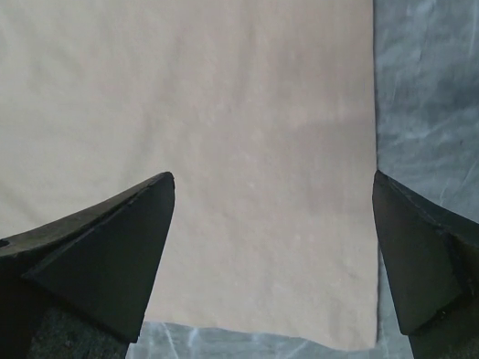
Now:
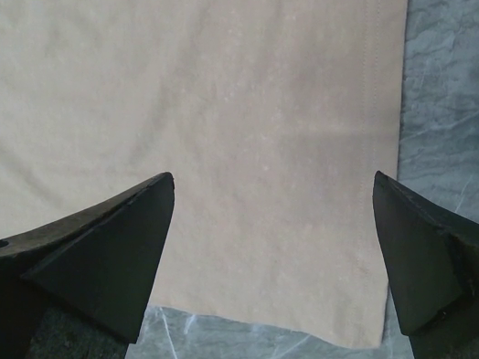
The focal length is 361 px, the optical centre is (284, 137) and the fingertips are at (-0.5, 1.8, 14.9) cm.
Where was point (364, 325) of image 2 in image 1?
[359, 328]
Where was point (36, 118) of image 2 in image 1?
[26, 151]
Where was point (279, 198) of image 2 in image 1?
[267, 214]
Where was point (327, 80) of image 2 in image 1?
[303, 98]
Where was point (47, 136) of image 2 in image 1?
[39, 168]
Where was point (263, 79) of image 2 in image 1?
[242, 99]
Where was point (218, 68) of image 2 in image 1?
[197, 92]
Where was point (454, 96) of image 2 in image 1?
[426, 105]
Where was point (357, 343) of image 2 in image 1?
[353, 345]
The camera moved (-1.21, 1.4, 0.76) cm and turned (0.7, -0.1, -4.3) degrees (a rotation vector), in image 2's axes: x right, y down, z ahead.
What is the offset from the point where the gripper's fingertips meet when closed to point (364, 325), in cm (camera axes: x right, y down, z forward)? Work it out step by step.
Match in image 1: (359, 328)
Lens distortion: small
Corrected for the turn = (359, 328) rotated by (-0.7, 0.1, 4.3) degrees = (345, 339)
Shift in x = 345 - 364 = -19 px
Pixels from centre = 345 - 284 = 61 px
Depth = (focal length · move right - pixels from centre · move ahead) / shift = (361 · (-1.21) - 61 · 0.76) / (-19) = (-436.81 - 46.36) / (-19) = -483.17 / (-19) = 25.4 cm
Right of the camera ≈ 5.7 cm
Down from the camera ≈ 13.4 cm
Offset = (right, down, depth) - fingertips = (5.7, 13.4, 25.4) - (-0.5, 1.8, 14.9) = (6.2, 11.6, 10.5) cm
Between the fingers? no
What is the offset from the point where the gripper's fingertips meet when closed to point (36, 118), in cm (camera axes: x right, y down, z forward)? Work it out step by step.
Match in image 1: (26, 151)
Lens distortion: small
Corrected for the turn = (26, 151) rotated by (-0.7, 0.1, 4.3) degrees = (26, 136)
Shift in y = 136 - 118 = 18 px
Pixels from centre = 136 - 137 = -1 px
Depth = (focal length · move down - pixels from centre · move ahead) / shift = (361 · 1.4 - (-1) · 0.76) / 18 = (505.4 - (-0.76)) / 18 = 506.16 / 18 = 28.1 cm
Right of the camera ≈ -19.6 cm
Down from the camera ≈ -1.6 cm
Offset = (right, down, depth) - fingertips = (-19.6, -1.6, 28.1) - (-0.5, 1.8, 14.9) = (-19.1, -3.4, 13.2) cm
Between the fingers? no
